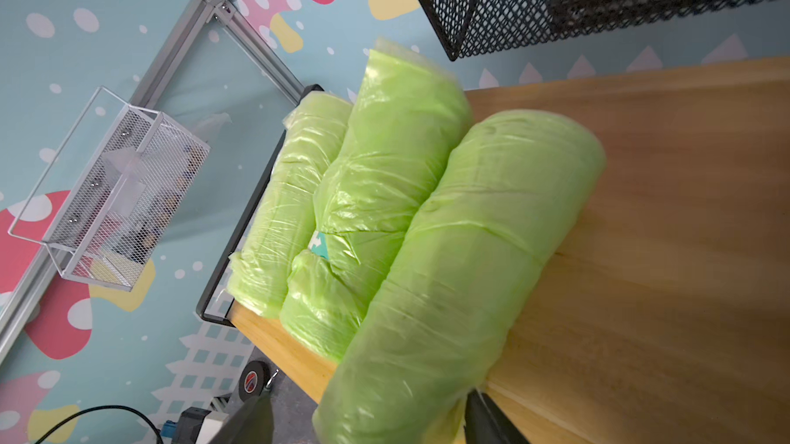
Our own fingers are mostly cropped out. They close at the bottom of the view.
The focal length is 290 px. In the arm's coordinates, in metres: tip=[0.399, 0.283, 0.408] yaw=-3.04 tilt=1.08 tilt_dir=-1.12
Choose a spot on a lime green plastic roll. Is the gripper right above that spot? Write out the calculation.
Lime green plastic roll: pixel (497, 217)
Where the gripper would land: (366, 420)
Error right in the picture ≈ 0.052 m
Error up in the picture ≈ 0.056 m
Picture right, in the arm's axes = (cos(yaw), sin(yaw)) = (cos(-3.04), sin(-3.04)) = (-0.995, -0.101)
Picture up, in the arm's axes = (-sin(yaw), cos(yaw)) = (0.101, -0.995)
Move = error right × picture right + error up × picture up = 0.052 × (-0.995, -0.101) + 0.056 × (0.101, -0.995) = (-0.046, -0.061) m
Goal = tip + move = (0.399, 0.283) + (-0.046, -0.061) = (0.353, 0.222) m
Length of the move = √((-0.046)² + (-0.061)²) = 0.076 m
Lined up (within 0.02 m)? 0.076 ≥ 0.02, so no
